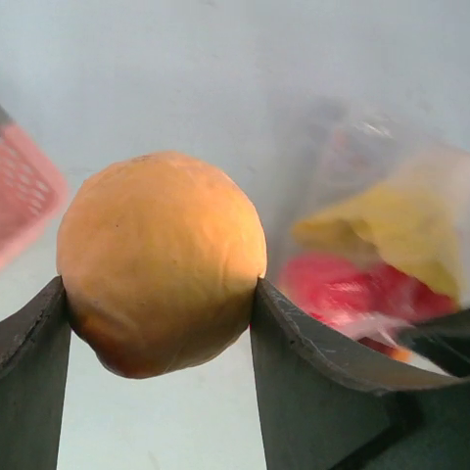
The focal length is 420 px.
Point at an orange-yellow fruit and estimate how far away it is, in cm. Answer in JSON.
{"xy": [162, 250], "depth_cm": 11.5}
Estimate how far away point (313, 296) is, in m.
0.34
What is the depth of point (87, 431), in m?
0.32
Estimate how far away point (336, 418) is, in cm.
6.7
